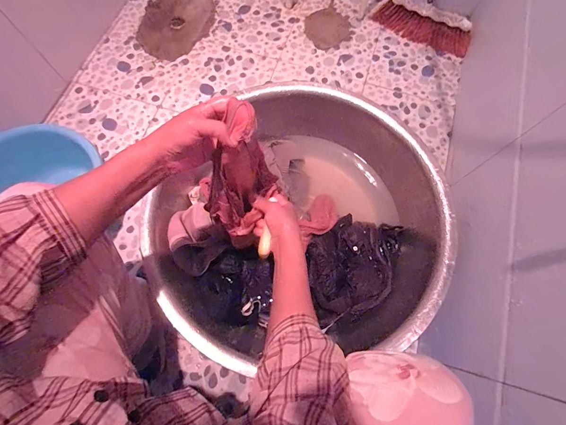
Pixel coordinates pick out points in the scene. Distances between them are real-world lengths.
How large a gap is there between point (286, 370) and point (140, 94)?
0.992 meters

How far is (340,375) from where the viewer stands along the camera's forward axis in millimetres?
352

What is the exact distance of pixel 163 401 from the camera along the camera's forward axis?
37.9 cm

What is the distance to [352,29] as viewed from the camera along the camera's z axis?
108.7cm

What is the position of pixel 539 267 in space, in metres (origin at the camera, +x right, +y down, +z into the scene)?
(0.384, 0.082, 0.446)

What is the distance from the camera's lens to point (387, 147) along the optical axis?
76.0 cm

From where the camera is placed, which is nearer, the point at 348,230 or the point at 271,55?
the point at 348,230

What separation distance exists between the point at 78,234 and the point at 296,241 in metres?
0.284

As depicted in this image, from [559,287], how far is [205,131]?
52.2 centimetres

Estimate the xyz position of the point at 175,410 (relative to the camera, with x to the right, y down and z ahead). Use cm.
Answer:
(-13.4, 24.8, 37.4)

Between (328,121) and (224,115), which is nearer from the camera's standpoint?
(224,115)

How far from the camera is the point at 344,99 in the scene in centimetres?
75.1

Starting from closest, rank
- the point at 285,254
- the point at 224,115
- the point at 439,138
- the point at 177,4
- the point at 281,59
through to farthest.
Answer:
the point at 224,115, the point at 285,254, the point at 439,138, the point at 281,59, the point at 177,4

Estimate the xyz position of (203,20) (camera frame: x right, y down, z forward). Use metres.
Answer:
(-0.296, -0.713, 1.106)

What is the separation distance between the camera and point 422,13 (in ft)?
3.361

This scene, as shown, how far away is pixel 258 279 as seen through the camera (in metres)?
0.724

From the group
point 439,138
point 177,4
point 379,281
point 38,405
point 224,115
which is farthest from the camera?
point 177,4

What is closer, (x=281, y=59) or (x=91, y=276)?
(x=91, y=276)

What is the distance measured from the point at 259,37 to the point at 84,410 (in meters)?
1.138

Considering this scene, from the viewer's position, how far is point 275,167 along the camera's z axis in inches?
30.90

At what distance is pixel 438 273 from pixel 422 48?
0.852m

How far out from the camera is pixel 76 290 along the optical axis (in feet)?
1.301

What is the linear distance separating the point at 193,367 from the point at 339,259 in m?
0.440
